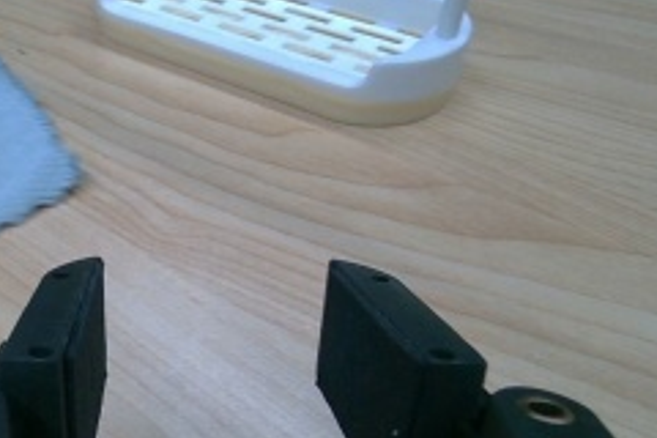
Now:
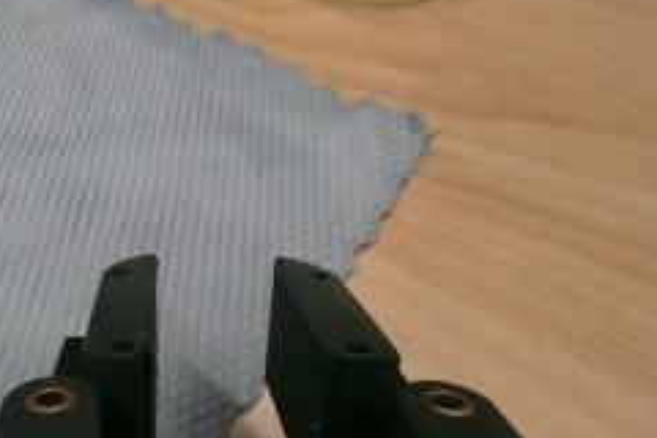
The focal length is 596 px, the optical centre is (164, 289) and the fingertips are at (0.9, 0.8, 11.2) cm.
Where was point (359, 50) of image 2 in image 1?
[361, 171]
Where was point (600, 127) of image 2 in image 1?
[602, 245]
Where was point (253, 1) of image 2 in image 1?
[256, 123]
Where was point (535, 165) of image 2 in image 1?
[539, 287]
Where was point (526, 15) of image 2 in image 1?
[521, 129]
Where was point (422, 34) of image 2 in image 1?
[421, 152]
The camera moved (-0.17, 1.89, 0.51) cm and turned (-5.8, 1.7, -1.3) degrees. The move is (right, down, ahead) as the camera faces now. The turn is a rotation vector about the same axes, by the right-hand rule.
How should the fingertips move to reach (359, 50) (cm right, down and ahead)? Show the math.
Match in image 1: (361, 171)
Lens distortion: small
Corrected for the turn = (361, 171) rotated by (5.8, -1.7, 1.3) degrees = (350, 113)
Parallax in y = 113 − 50 = 63 px
Pixels from centre = 113 − 289 = -176 px
Depth = (focal length × move down − pixels from centre × move ahead) ÷ parallax = (596 × 1.89 − (-176) × 0.51) ÷ 63 = (1126.44 − (-89.76)) ÷ 63 = 1216.2 ÷ 63 = 19.3 cm
Right of the camera = (x − centre x) × depth ÷ focal length = (359 − 164) × 19.3 ÷ 596 = 6.3 cm
Down from the camera = (y − centre y) × depth ÷ focal length = (50 − 289) × 19.3 ÷ 596 = -7.7 cm
Offset = (right, down, depth) − fingertips = (6.3, -7.7, 19.3) − (0.9, 0.8, 11.2) = (5.4, -8.5, 8.1) cm
Between the fingers? no
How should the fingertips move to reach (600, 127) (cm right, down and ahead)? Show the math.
Match in image 1: (602, 245)
Lens distortion: small
Corrected for the turn = (602, 245) rotated by (5.8, -1.7, 1.3) degrees = (582, 195)
Parallax in y = 195 − 127 = 68 px
Pixels from centre = 195 − 289 = -94 px
Depth = (focal length × move down − pixels from centre × move ahead) ÷ parallax = (596 × 1.89 − (-94) × 0.51) ÷ 68 = (1126.44 − (-47.94)) ÷ 68 = 1174.38 ÷ 68 = 17.3 cm
Right of the camera ≈ 12.8 cm
Down from the camera ≈ -4.8 cm
Offset = (right, down, depth) − fingertips = (12.8, -4.8, 17.3) − (0.9, 0.8, 11.2) = (11.9, -5.6, 6.1) cm
Between the fingers? no
